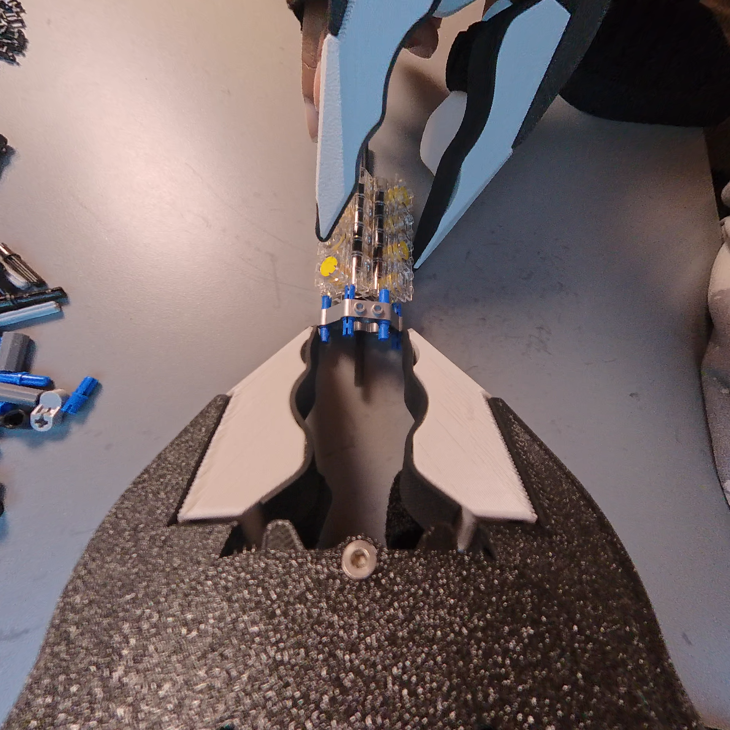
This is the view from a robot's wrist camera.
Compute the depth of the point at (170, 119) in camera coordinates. Its depth is about 16.8 cm.
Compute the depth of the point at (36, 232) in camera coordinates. Its depth is about 14.2 cm.
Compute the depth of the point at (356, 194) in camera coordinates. Its depth is about 15.1 cm.
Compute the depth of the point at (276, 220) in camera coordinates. Its depth is about 16.6 cm.
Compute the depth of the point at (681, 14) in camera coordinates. Its depth is about 25.4 cm.
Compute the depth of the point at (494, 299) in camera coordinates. Its depth is about 18.0 cm.
